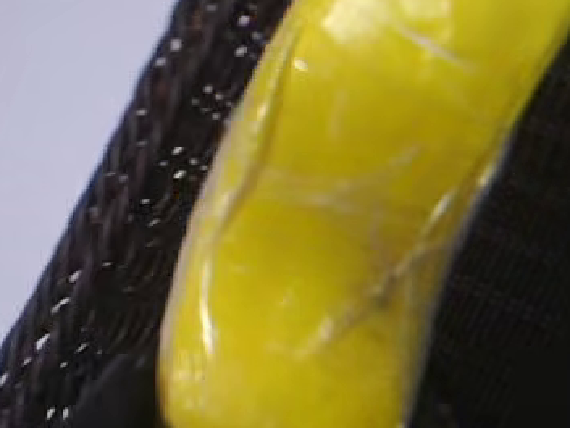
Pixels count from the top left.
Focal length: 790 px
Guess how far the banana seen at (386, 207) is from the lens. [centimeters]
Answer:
About 9.7 centimeters.
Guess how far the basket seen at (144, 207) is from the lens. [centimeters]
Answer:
About 22.7 centimeters.
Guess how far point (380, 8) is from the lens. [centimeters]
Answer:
About 9.4 centimeters.
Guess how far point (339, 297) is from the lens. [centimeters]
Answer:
About 9.7 centimeters.
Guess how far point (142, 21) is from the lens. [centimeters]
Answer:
About 33.7 centimeters.
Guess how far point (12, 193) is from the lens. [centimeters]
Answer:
About 34.7 centimeters.
